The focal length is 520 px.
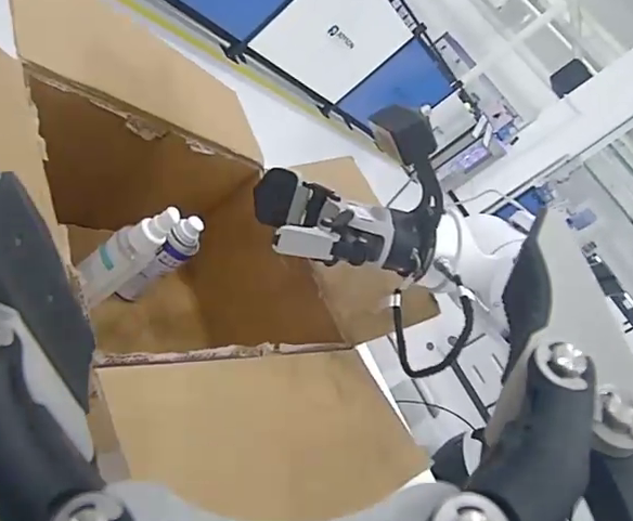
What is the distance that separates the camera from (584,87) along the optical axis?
6066 millimetres

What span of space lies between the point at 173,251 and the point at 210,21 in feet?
10.006

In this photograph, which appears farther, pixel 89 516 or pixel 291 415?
pixel 291 415

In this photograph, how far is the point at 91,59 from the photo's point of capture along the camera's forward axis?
0.404 m

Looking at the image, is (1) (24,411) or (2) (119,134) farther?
(2) (119,134)

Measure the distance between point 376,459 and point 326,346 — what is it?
0.334 feet

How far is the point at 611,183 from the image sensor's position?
7161mm

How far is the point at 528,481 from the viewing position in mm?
74

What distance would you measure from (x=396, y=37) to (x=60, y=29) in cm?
415.4

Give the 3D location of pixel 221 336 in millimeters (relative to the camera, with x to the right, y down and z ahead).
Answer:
(-107, 85, 597)

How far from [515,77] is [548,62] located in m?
0.440

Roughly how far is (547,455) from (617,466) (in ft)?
0.057

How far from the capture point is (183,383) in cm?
30.5

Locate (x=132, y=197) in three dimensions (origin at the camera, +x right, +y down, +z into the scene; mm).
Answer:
(-191, -65, 526)

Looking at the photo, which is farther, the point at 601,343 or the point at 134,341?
the point at 134,341

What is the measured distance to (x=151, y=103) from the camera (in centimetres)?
45.4

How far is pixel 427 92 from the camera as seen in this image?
5.240 metres

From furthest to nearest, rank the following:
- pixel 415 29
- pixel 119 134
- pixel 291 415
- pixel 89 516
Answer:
1. pixel 415 29
2. pixel 119 134
3. pixel 291 415
4. pixel 89 516

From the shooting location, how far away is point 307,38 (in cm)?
361.9

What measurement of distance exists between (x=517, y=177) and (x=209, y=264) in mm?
6620

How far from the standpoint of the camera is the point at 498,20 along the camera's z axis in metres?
6.347

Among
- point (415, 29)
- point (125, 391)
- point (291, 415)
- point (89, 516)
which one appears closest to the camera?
point (89, 516)

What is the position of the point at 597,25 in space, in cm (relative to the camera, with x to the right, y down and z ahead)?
(351.5, -291.7, 625.4)
